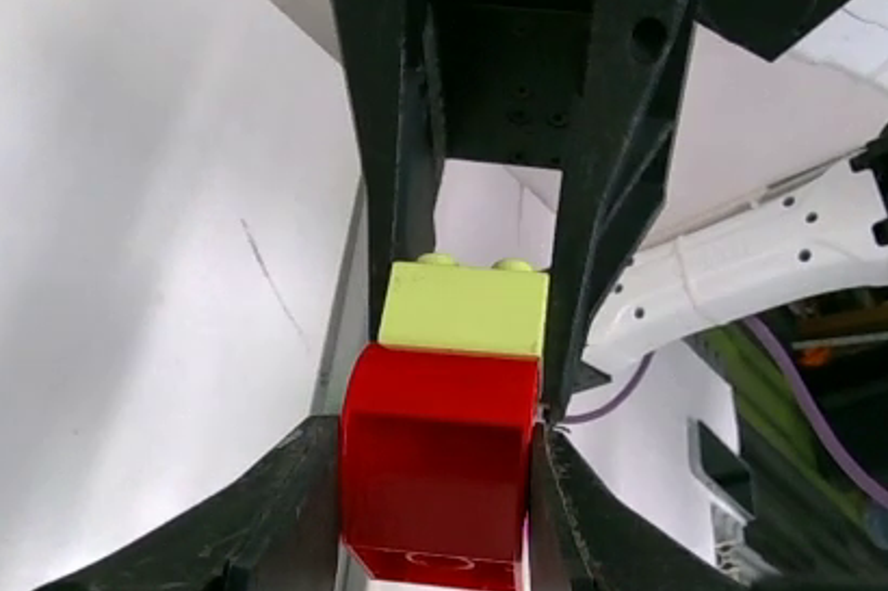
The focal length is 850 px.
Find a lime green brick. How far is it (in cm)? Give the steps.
Pixel: (447, 306)
Edge pixels: (389, 298), (545, 310)
Apparent size = √((545 − 389)² + (310 − 298)²) = 156 px
Physical size ≈ 3.0 cm
Depth = focal length × physical size ÷ apparent size = 850 × 3.0 ÷ 156 = 16.3 cm
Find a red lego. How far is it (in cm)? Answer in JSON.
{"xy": [436, 421], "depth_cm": 14.1}
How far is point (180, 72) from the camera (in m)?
0.57
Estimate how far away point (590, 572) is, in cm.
8.3
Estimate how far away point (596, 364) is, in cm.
54.8
